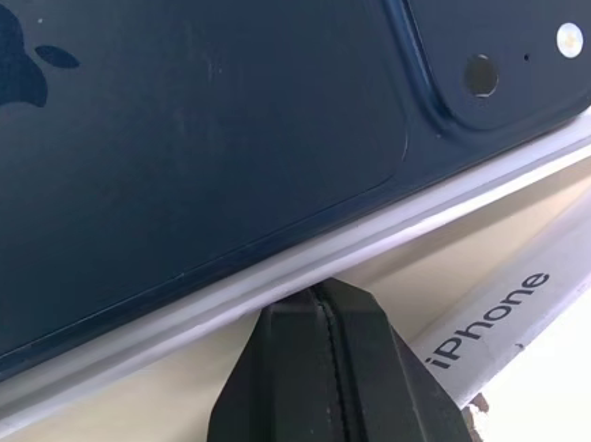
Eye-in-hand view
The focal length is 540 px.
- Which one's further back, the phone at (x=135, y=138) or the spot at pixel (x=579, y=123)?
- The spot at pixel (x=579, y=123), by depth.
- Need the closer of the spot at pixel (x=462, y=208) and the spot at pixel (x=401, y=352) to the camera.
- The nearer one is the spot at pixel (x=401, y=352).
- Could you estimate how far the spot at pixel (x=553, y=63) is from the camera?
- It's about 9.7 cm away.
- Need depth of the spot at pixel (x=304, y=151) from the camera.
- Roughly 8.2 cm.
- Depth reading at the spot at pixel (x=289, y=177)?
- It's 8.1 cm away.
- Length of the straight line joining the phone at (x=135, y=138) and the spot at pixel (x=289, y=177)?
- My estimate is 2.3 cm.
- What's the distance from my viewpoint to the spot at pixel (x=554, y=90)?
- Somewhere near 9.8 cm.
